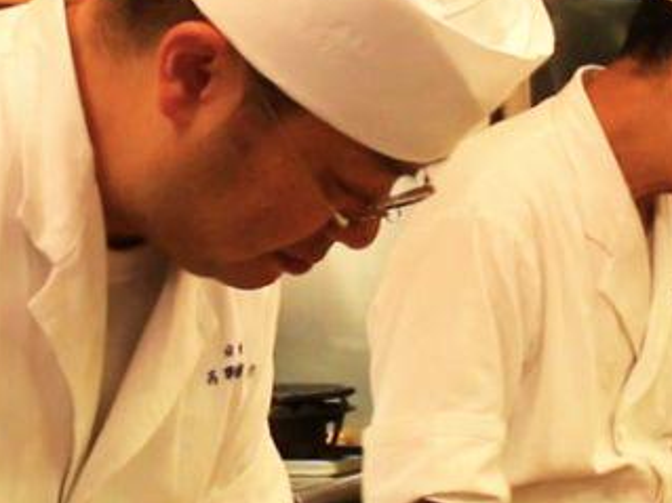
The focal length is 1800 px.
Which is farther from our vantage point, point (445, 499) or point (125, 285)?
point (445, 499)

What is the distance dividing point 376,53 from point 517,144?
101cm

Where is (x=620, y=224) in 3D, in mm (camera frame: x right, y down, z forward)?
(362, -35, 2283)

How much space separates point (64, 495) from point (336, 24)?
1.42ft

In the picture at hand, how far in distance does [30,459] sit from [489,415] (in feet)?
2.66

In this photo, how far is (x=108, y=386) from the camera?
1472 mm

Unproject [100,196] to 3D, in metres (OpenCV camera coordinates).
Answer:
(-0.17, -0.04, 1.35)

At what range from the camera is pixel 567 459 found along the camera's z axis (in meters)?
2.18

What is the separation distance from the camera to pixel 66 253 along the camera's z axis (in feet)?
4.33

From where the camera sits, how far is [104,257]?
137cm

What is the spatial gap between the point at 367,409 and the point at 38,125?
309 cm

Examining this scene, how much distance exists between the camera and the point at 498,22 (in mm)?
1322

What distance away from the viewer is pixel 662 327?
2.35 metres

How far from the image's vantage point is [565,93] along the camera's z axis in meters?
2.37

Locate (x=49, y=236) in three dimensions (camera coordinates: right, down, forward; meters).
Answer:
(-0.21, -0.01, 1.31)

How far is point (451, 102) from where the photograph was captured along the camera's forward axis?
4.35 ft

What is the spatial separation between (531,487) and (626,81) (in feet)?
1.82

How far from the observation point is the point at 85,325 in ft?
4.48

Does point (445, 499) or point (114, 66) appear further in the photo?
point (445, 499)

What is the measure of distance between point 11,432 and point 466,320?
2.74ft

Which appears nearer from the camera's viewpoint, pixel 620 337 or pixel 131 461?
pixel 131 461
